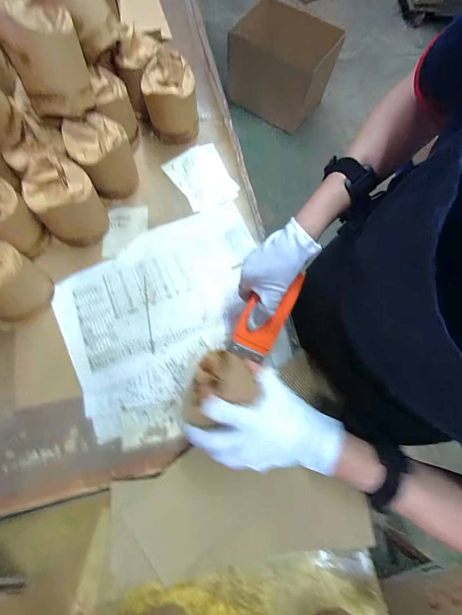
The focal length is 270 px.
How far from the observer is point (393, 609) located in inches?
24.22

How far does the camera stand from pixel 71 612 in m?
0.354

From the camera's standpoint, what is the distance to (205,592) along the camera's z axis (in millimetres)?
370

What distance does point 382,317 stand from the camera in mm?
378

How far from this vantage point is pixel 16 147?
465mm

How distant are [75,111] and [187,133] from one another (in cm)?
21.5

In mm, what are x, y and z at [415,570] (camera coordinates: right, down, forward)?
(476, 679, 694)

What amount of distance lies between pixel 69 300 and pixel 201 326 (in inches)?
9.20

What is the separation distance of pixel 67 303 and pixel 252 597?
0.523 m

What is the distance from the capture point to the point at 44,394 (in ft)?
1.418

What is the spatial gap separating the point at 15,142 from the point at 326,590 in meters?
0.854

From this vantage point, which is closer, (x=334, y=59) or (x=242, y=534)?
(x=242, y=534)

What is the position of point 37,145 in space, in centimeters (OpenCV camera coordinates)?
(-34.9, -29.3, 48.8)

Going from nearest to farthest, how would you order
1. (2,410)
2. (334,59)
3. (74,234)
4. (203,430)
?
(203,430) < (2,410) < (74,234) < (334,59)

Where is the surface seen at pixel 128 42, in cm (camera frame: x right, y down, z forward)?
(-20.4, -53.0, 53.7)

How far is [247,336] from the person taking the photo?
15.33 inches

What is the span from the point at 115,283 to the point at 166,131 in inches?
13.69

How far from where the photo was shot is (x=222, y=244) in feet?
1.753

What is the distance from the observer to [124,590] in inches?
14.35

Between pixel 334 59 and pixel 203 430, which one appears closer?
pixel 203 430

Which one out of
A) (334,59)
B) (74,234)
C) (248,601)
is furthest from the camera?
(334,59)

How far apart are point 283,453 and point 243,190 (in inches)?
19.11
